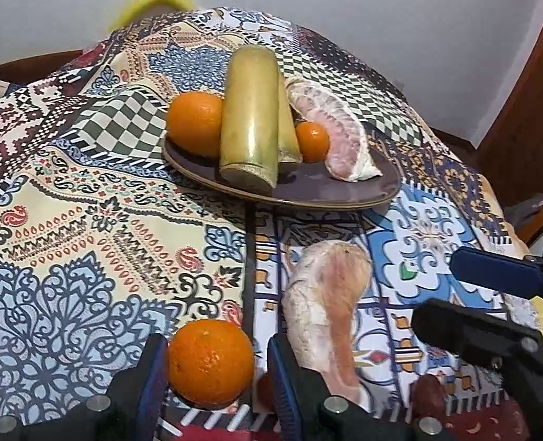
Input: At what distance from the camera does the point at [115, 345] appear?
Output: That's 123 mm.
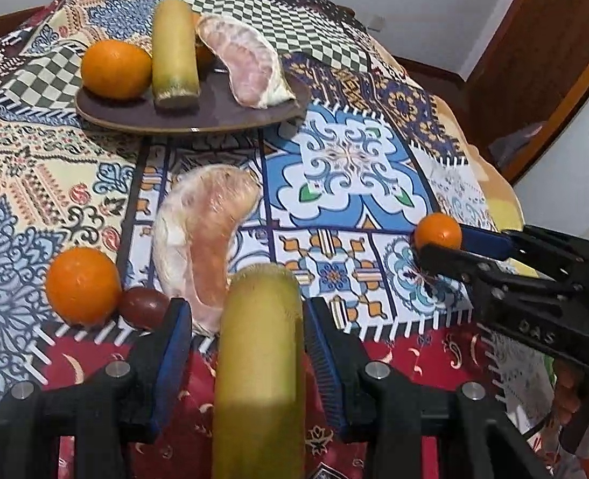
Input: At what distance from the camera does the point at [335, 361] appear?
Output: That's 85 mm.
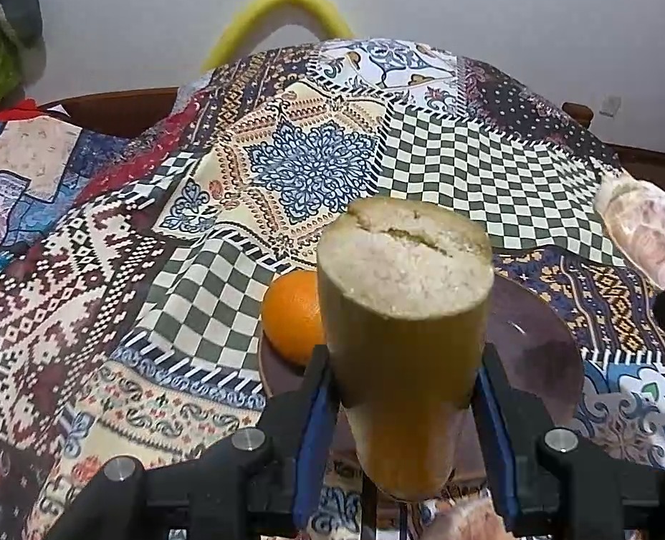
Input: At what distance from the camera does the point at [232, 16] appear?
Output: That's 1173 mm.
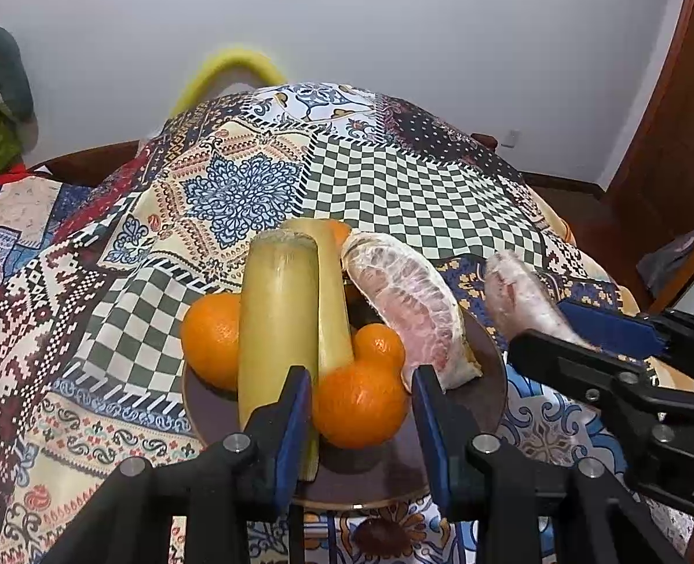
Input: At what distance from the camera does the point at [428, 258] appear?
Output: That's 315 mm.
